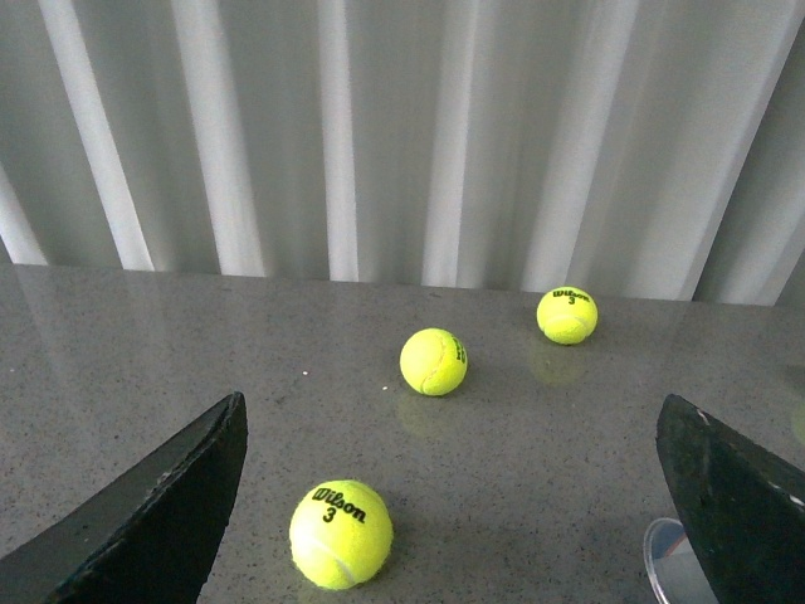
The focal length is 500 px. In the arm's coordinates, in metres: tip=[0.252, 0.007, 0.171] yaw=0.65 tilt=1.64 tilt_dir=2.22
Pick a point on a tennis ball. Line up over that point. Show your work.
Tennis ball: pixel (342, 534)
Spot straight below the gripper: below the image
Error right in the image: about -0.039 m
Error up in the image: about 0.135 m
Image right, in the arm's axes = (cos(yaw), sin(yaw)) = (cos(0.65), sin(0.65)) = (0.796, 0.605)
Image up, in the arm's axes = (-sin(yaw), cos(yaw)) = (-0.605, 0.796)
Move = error right * image right + error up * image up = -0.039 * (0.796, 0.605) + 0.135 * (-0.605, 0.796) = (-0.113, 0.084) m
Target = tip + move = (0.252, 0.007) + (-0.113, 0.084) = (0.139, 0.091) m
Distance to move = sqrt((-0.113)^2 + 0.084^2) = 0.141 m
Lined up already (within 0.02 m)? 0.141 >= 0.02, so no
